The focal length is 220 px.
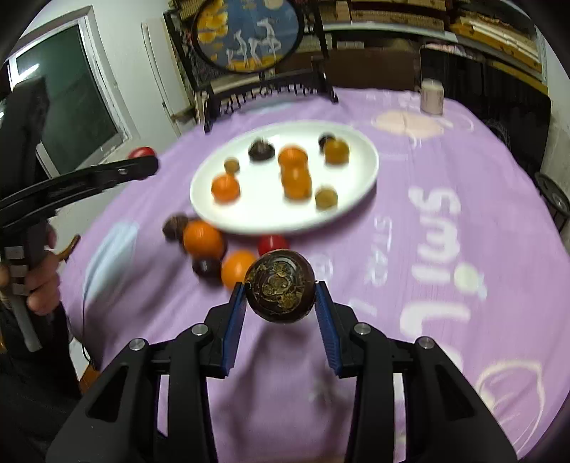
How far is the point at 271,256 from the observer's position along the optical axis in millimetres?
117

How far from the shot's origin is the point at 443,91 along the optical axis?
343 millimetres

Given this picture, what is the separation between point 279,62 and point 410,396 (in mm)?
688

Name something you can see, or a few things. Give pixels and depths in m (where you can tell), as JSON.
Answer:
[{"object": "dark plum", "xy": [206, 268], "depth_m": 0.190}, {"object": "dark brown mottled fruit", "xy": [279, 285], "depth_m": 0.108}, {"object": "plate", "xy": [352, 188]}]

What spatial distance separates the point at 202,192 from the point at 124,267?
0.512 ft

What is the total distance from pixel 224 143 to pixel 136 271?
12.56 inches

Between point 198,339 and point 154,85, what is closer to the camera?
point 198,339

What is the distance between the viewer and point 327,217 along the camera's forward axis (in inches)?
7.62

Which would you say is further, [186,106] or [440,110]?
[186,106]

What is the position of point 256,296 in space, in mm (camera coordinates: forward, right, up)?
(109, -13, -33)

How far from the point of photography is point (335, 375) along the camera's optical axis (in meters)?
0.129

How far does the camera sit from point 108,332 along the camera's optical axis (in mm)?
177

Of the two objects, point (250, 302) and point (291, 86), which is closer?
point (250, 302)

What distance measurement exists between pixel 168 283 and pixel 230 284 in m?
0.091

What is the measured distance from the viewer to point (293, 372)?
0.454 feet

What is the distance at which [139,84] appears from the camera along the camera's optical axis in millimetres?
927

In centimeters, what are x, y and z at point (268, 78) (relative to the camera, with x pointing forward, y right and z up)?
(51.7, -4.1, 44.4)

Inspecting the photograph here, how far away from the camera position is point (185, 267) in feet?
0.751
